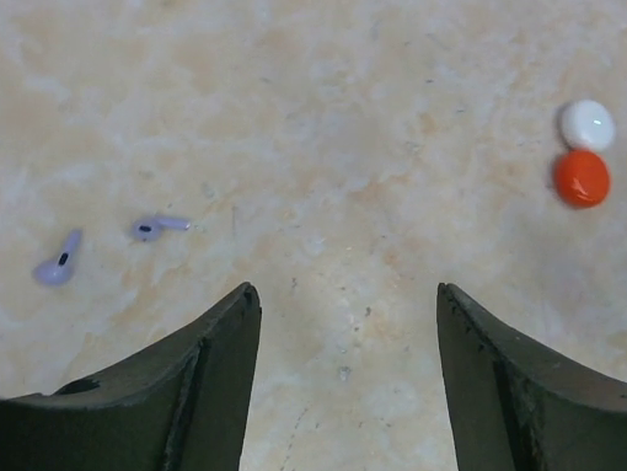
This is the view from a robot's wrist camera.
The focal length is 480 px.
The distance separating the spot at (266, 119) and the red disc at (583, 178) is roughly 257 mm.
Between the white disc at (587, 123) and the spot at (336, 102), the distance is 218 mm.
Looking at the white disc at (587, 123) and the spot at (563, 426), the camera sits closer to the spot at (563, 426).
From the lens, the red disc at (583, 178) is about 374 mm away.
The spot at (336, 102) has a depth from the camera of 349 mm.
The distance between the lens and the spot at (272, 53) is 344 mm.
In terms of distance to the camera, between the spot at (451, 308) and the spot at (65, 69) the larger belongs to the spot at (65, 69).
